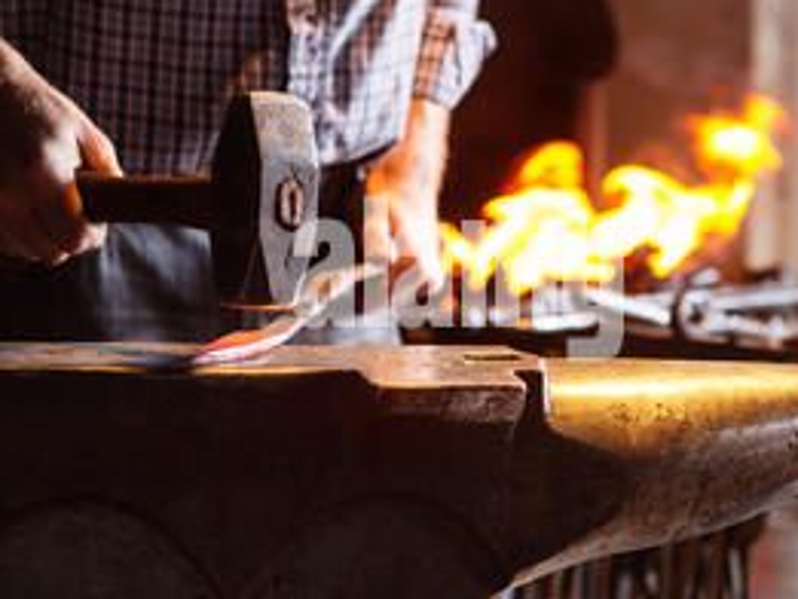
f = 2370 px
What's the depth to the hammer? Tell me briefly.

Around 1.96 m.

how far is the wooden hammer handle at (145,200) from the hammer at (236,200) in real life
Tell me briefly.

Around 0.11 m.

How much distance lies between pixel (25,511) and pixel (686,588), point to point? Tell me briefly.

Best guess: 1.64 m.

